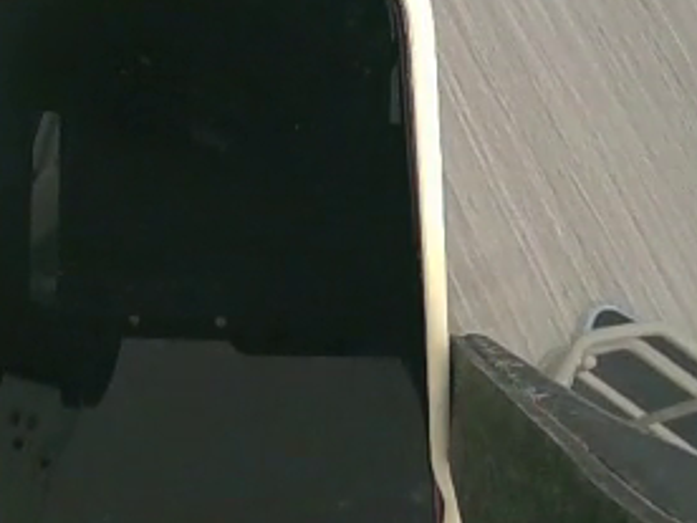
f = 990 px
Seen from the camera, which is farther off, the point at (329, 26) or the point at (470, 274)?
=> The point at (470, 274).
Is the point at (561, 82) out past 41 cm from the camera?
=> Yes.
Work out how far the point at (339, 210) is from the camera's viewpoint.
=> 13.2 cm.
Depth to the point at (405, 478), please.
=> 15.1 cm.
